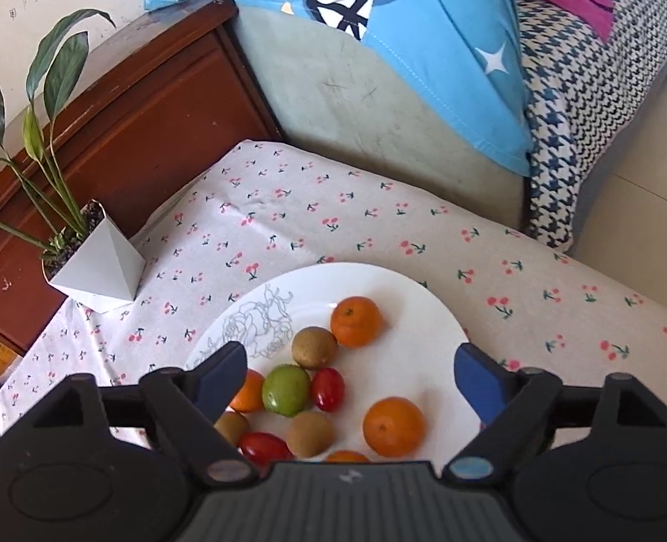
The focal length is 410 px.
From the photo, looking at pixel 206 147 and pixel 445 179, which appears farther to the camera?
pixel 206 147

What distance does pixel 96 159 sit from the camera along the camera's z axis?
1.257 feet

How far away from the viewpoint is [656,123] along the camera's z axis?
67.0 centimetres

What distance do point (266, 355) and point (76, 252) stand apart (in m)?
0.208

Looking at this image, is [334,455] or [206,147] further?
[206,147]

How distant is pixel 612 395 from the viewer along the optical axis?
70 mm

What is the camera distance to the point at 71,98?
333 mm

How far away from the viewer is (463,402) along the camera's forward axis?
206 millimetres

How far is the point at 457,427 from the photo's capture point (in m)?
0.200

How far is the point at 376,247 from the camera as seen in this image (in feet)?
1.005

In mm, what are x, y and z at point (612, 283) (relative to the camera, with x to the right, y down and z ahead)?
(177, 10, 220)

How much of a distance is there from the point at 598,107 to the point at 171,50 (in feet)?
1.665

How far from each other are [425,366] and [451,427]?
41 mm

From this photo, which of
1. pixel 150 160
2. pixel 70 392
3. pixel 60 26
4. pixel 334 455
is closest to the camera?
pixel 70 392

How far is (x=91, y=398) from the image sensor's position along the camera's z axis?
0.073 metres

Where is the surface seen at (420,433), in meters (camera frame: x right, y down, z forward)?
(0.043, 0.083, 0.196)

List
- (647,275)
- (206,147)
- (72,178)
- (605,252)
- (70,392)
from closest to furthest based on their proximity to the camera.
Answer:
(70,392), (72,178), (206,147), (647,275), (605,252)

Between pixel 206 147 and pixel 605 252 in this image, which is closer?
pixel 206 147

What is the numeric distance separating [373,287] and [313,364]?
6.6cm

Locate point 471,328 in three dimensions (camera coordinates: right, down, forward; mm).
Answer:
(84, 36, 242)

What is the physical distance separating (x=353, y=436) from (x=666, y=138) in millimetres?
898

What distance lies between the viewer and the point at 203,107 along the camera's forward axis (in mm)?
438
